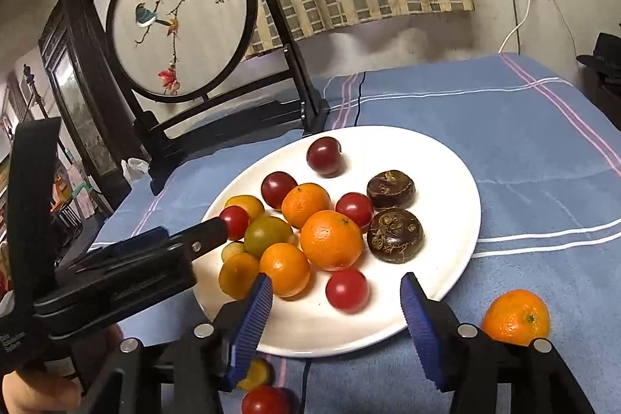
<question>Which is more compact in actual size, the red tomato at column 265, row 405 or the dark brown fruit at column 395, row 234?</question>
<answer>red tomato</answer>
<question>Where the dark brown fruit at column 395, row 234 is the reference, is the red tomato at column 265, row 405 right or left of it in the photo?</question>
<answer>left</answer>
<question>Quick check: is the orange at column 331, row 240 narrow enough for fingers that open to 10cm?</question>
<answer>yes</answer>
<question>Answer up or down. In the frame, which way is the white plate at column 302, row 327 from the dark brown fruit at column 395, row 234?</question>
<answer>down</answer>
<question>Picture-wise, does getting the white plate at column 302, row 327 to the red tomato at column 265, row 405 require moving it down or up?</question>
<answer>down</answer>
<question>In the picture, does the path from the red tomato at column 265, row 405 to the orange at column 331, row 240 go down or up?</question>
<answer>up</answer>
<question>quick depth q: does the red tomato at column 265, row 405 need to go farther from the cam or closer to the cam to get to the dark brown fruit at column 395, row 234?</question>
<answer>farther</answer>
